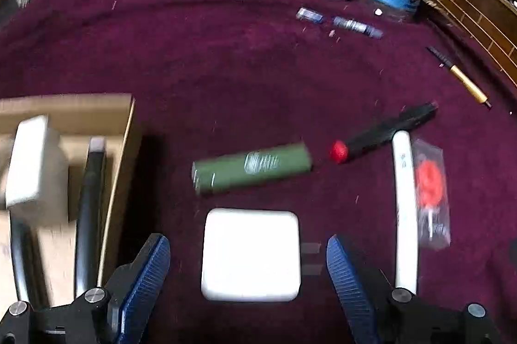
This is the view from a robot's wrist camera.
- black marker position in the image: (383,132)
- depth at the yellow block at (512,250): no yellow block in view
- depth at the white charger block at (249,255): 139 mm
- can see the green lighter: 1
